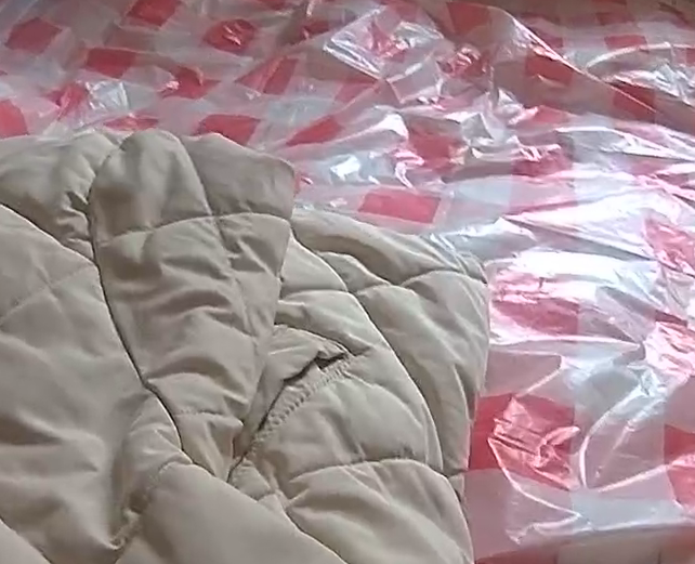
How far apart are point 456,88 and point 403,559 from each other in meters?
0.615

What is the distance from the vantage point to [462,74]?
733 millimetres

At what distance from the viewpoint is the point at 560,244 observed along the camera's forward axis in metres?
0.455

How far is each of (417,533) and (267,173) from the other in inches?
6.49

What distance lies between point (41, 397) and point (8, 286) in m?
0.054

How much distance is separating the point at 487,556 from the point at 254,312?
141mm

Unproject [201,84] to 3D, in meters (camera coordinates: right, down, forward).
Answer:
(-0.158, -0.231, 0.736)

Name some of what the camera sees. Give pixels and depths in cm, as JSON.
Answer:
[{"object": "red-and-white checked glossy plastic sheet", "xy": [689, 339], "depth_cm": 39.0}]

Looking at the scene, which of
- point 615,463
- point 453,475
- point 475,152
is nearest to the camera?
point 453,475

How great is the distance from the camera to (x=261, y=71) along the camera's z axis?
0.723 metres

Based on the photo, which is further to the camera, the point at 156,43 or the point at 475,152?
the point at 156,43

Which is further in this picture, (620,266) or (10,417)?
(620,266)

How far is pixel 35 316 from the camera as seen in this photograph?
0.697 ft

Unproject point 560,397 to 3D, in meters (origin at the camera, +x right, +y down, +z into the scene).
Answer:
(0.114, 0.057, 0.342)

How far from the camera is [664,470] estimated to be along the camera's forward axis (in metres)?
0.305

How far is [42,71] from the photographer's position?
69.2 centimetres

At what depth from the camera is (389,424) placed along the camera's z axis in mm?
240

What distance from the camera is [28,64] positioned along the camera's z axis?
0.691m
